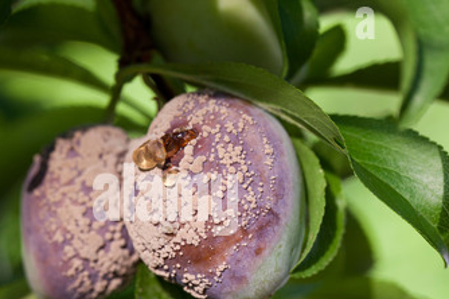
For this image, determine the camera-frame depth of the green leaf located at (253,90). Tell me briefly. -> Looks like 24.2 cm.
